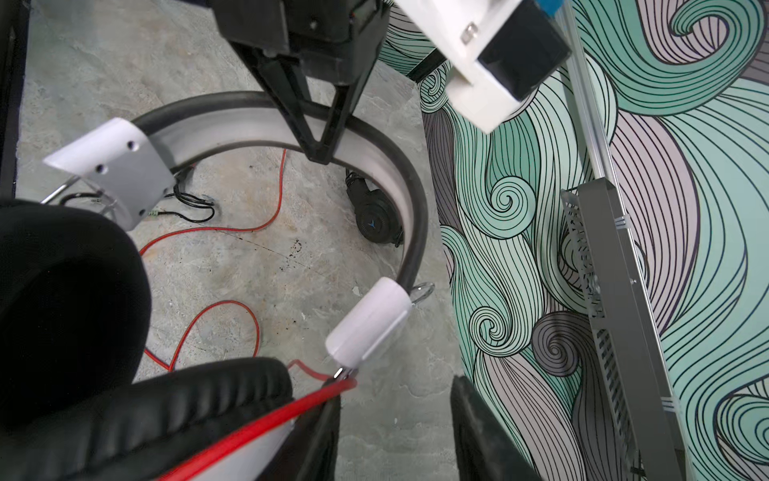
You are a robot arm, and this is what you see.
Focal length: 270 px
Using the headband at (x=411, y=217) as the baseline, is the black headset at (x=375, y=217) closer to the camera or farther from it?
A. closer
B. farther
B
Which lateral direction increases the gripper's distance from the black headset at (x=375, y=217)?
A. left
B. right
B
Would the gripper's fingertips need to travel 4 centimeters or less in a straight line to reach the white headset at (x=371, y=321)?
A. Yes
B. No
A
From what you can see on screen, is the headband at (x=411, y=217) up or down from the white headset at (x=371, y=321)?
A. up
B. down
A
